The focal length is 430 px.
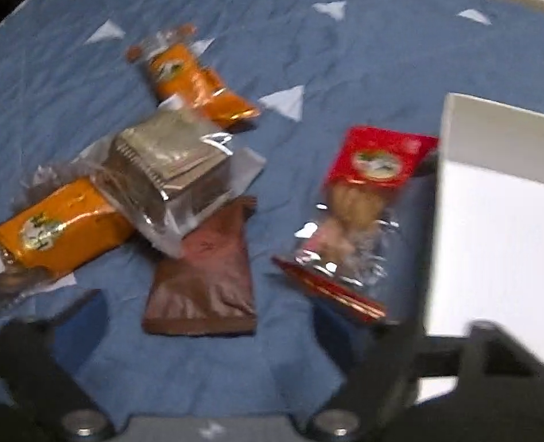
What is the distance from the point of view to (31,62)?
341mm

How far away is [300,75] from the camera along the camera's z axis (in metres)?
0.33

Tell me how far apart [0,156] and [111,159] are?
12.4cm

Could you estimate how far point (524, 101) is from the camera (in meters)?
0.31

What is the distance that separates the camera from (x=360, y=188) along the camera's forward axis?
0.768ft

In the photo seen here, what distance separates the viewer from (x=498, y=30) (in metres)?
0.38

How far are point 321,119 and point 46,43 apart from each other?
0.29 m

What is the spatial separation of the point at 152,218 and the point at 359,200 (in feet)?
0.36

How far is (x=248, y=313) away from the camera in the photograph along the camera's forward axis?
0.20m

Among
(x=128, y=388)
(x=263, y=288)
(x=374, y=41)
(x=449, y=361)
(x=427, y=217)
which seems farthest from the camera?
(x=374, y=41)

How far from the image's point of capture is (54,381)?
2.53 inches

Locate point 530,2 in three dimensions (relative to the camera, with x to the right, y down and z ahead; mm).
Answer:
(357, -278, 438)

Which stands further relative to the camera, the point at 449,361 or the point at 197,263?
the point at 197,263

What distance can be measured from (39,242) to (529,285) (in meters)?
0.28

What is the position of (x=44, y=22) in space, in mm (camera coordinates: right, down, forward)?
(-248, -222, 390)

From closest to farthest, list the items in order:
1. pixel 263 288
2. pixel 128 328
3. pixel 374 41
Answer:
pixel 128 328 < pixel 263 288 < pixel 374 41

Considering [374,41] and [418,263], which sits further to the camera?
[374,41]

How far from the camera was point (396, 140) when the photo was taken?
10.17 inches

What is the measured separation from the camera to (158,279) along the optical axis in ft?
0.71

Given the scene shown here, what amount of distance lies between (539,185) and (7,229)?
13.53 inches

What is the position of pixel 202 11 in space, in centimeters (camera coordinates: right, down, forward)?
(-6.4, -21.0, 38.7)

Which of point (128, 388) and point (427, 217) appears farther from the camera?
point (427, 217)

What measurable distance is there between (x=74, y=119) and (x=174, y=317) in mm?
184
